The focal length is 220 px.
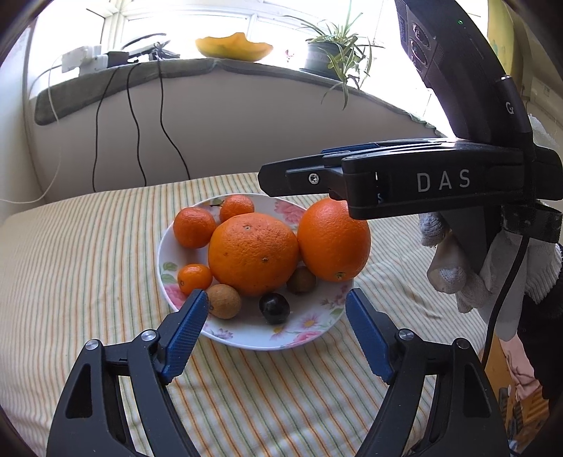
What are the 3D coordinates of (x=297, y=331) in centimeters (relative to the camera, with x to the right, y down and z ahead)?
(1.5, 7.1, 14.4)

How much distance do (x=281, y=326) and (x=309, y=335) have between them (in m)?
0.023

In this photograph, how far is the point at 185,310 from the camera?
88mm

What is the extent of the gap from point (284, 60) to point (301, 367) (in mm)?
1242

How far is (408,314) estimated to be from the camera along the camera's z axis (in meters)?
0.195

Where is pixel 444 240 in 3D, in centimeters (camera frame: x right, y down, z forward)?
(8.8, 0.4, 8.8)

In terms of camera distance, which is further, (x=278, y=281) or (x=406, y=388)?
(x=278, y=281)

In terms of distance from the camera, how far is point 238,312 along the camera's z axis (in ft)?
0.517

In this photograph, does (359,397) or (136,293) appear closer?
(359,397)

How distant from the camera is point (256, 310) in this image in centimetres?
16.7

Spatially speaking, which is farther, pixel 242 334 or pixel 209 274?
pixel 209 274

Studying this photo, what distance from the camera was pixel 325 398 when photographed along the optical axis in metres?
0.125

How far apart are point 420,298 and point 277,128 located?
1.469ft

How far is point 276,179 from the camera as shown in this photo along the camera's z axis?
11.0 cm

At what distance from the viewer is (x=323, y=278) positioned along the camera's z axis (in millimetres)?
166

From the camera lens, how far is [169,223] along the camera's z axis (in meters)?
0.233

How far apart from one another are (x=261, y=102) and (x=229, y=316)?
434 mm
